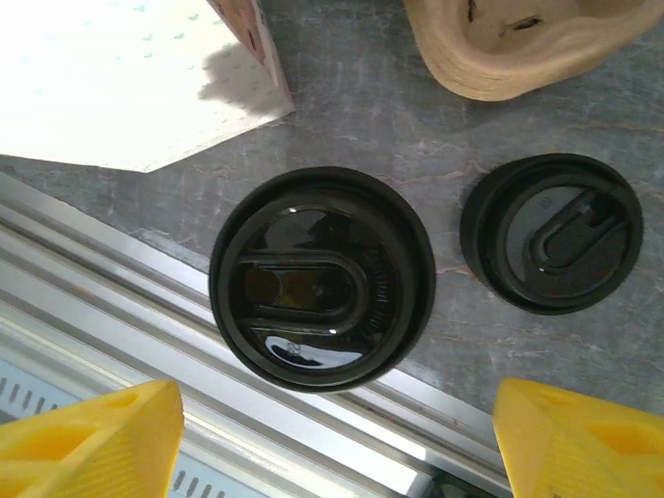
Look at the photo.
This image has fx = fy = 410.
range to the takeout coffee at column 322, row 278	15.1cm
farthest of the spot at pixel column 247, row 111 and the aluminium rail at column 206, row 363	The aluminium rail at column 206, row 363
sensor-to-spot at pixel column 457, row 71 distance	18.3cm
